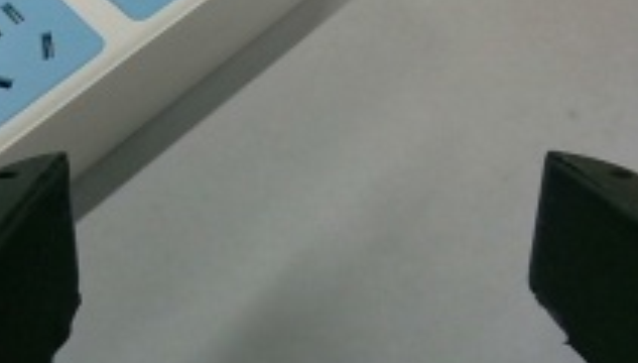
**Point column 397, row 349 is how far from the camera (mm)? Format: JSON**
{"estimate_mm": 147}

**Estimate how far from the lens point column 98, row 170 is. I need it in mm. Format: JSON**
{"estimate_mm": 164}

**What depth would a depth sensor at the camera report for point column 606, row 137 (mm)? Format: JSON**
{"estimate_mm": 172}

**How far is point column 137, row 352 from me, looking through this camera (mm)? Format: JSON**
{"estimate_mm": 144}

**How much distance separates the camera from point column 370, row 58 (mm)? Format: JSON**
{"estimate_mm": 181}

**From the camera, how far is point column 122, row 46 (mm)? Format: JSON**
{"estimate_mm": 144}

